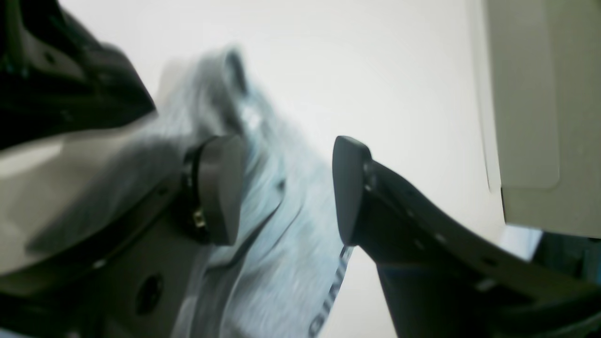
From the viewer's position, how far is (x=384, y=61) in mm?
273

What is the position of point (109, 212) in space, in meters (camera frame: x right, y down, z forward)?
(-0.109, 0.024, 0.146)

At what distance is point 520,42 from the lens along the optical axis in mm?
374

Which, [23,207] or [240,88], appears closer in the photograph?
[23,207]

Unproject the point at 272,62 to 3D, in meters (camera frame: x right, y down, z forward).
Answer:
(-0.022, -0.084, 0.203)

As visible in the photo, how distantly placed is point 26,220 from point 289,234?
169 mm

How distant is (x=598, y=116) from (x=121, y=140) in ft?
1.849

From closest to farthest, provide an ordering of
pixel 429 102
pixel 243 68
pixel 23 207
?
pixel 23 207, pixel 243 68, pixel 429 102

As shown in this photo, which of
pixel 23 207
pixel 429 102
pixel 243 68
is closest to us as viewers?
pixel 23 207

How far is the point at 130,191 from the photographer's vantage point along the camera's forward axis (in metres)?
0.146

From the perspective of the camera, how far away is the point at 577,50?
0.341 meters

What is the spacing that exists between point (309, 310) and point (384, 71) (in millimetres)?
257

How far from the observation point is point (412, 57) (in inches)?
11.74

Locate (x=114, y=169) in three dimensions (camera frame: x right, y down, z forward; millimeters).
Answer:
(-110, 0, 151)

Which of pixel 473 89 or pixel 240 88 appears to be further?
pixel 473 89

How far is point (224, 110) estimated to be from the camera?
0.611ft

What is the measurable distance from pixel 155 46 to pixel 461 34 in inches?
15.11

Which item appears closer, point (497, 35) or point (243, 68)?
point (243, 68)

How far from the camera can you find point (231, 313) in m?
0.207

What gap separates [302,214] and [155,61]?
0.160m

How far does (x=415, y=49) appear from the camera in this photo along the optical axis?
300mm

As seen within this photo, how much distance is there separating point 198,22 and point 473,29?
0.390m

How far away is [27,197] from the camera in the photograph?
0.441 ft
